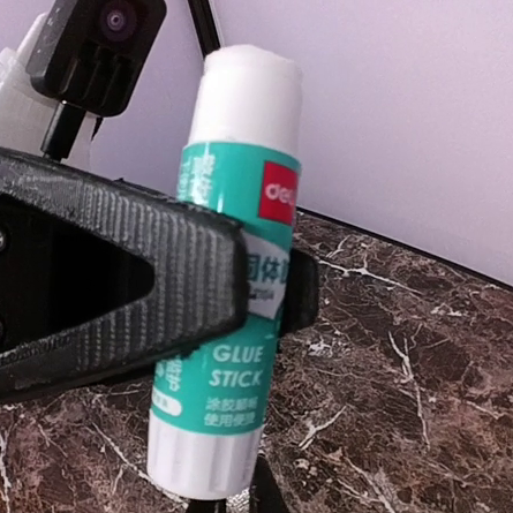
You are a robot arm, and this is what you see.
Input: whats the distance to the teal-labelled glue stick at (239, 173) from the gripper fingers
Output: It's 2.9 in.
